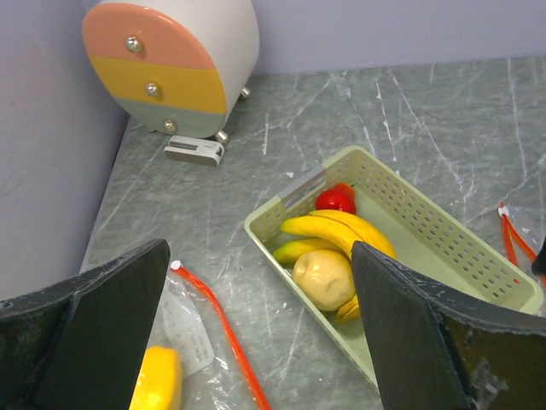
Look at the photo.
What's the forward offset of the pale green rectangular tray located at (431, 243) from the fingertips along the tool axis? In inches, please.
About 7.3 inches.

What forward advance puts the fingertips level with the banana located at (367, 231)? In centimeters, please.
15.7 centimeters forward.

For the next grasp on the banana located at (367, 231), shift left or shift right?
It's right for the banana located at (367, 231).

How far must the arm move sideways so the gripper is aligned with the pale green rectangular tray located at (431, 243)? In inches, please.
Estimate: 8.7 inches to the right.

